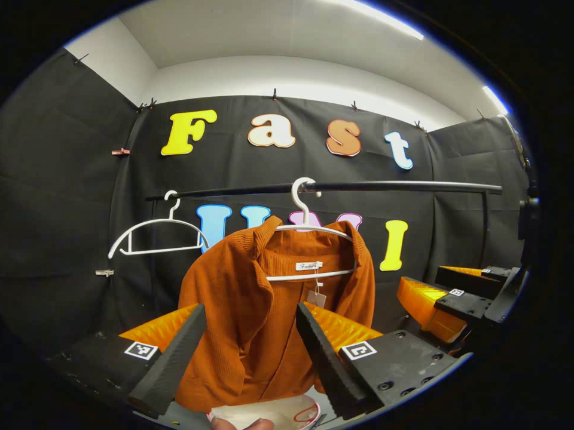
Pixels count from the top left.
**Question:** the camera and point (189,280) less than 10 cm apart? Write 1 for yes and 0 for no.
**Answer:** 0

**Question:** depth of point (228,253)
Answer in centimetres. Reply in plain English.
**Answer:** It's 27.3 cm away.

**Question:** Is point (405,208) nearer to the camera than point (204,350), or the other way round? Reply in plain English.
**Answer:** Point (204,350) is in front.

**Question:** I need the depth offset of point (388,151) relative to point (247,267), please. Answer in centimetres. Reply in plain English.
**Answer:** It's 71.9 cm farther away.

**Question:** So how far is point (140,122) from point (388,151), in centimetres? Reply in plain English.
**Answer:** It comes to 150.9 cm.

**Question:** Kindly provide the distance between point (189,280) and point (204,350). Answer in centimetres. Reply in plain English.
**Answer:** My estimate is 17.5 cm.

